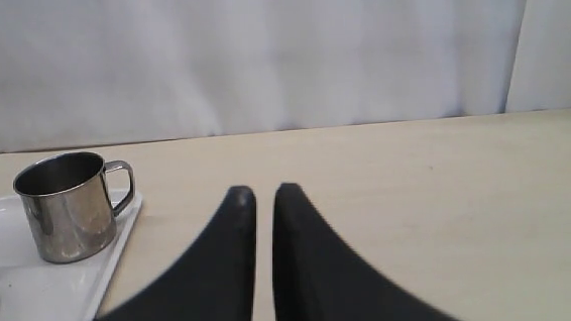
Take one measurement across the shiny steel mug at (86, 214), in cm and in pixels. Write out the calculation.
Physical span ≈ 10.7 cm
Endpoints: (63, 153), (100, 249)
Apparent span = √((100 − 63)² + (249 − 153)²) = 103 px
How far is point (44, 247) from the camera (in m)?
0.473
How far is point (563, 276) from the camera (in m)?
0.407
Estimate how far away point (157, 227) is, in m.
0.523
